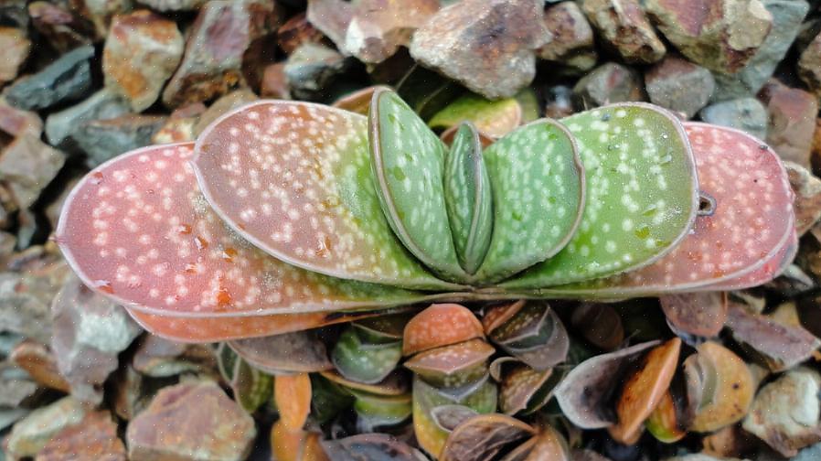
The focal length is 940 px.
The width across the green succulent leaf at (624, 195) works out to 29 millimetres.
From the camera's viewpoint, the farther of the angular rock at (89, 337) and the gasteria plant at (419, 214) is the angular rock.
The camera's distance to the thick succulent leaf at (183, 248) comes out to 135 millimetres.
